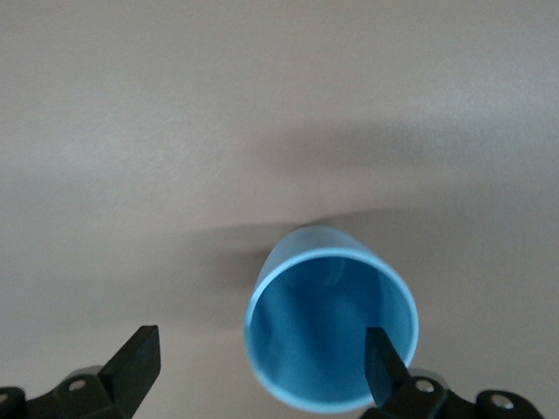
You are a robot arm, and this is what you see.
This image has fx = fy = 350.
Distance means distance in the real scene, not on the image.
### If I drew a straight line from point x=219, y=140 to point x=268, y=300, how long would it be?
11.3 centimetres

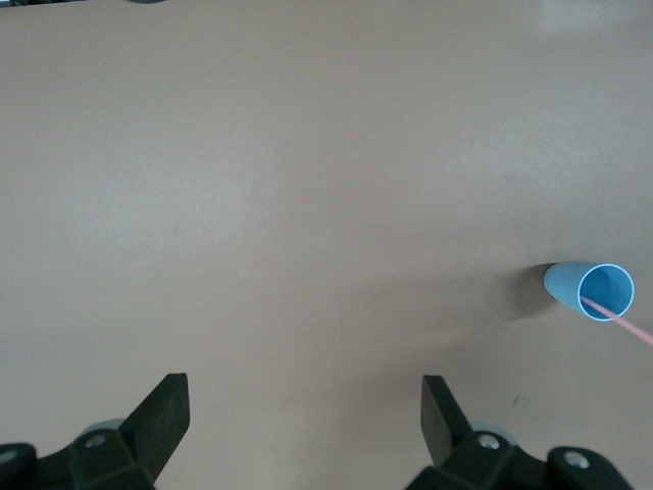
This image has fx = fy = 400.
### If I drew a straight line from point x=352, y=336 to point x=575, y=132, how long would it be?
47.3 centimetres

